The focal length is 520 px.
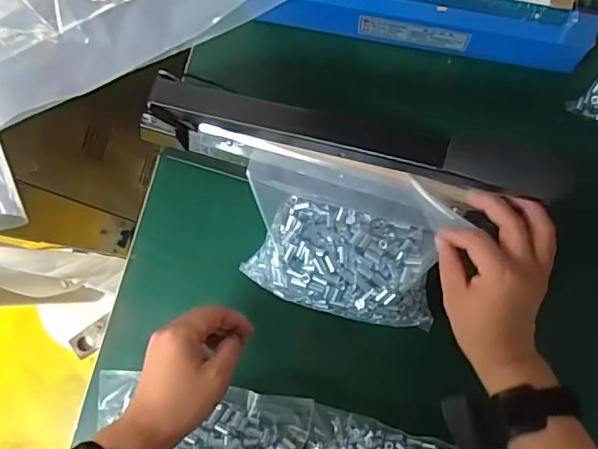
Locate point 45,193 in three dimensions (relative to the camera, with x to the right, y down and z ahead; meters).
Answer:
(-0.323, -0.041, 0.710)

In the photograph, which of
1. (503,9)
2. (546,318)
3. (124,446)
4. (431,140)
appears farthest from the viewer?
(431,140)

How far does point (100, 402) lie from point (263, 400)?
173 mm

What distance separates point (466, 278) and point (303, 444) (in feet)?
0.873

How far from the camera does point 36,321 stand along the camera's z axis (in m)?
1.282

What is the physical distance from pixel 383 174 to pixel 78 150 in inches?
17.43

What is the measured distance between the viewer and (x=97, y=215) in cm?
83.0

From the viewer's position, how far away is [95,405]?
586mm

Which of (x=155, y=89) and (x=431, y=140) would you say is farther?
(x=431, y=140)

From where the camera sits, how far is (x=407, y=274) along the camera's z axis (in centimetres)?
50.5

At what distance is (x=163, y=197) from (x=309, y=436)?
0.319m

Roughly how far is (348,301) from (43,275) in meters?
0.495

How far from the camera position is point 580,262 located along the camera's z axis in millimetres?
588

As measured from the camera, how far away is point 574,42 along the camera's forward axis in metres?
0.544

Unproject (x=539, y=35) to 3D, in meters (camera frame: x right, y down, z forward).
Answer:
(0.266, -0.208, 0.550)

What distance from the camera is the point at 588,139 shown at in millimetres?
594

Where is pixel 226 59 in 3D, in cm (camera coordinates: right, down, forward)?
(-8.7, -20.2, 65.2)

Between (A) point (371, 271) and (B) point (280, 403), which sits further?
(B) point (280, 403)

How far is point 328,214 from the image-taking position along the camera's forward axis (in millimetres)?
537

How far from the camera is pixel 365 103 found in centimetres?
72.7

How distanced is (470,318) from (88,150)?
578 mm

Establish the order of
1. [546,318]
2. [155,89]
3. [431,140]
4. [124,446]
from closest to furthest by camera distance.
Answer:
[124,446], [155,89], [546,318], [431,140]
